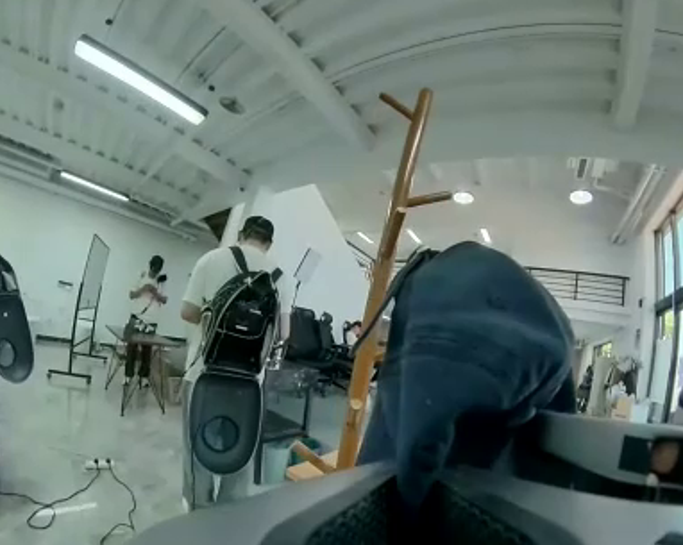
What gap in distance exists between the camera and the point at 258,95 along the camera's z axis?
2234 millimetres

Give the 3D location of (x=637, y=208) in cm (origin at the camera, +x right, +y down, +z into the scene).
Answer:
(578.9, -169.8, 349.1)

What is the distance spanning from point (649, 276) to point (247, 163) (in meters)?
7.408

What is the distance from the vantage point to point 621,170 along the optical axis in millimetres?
3567

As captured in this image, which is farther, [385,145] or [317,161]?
[317,161]

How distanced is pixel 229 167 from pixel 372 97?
2.181 metres

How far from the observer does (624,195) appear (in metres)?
3.888

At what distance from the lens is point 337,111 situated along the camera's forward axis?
2027mm

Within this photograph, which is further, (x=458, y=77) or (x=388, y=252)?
(x=458, y=77)

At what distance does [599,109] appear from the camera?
1.203m

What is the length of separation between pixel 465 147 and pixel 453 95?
388mm

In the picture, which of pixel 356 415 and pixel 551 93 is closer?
pixel 356 415

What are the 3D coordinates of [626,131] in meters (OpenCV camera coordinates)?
(1.732, -1.056, 1.092)

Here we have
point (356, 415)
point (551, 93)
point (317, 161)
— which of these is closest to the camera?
point (356, 415)

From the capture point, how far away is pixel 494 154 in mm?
1698

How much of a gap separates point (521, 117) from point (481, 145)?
1.175 feet

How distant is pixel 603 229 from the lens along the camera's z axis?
15.584 feet

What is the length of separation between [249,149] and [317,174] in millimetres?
950

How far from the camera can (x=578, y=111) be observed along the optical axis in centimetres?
130.9

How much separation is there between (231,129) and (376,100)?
5.186 feet

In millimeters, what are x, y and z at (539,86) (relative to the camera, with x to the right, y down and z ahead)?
(1172, -1294, 1333)

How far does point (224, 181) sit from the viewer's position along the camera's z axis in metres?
3.442

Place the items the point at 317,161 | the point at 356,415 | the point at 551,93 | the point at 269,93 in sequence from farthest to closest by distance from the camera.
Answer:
the point at 317,161
the point at 269,93
the point at 551,93
the point at 356,415
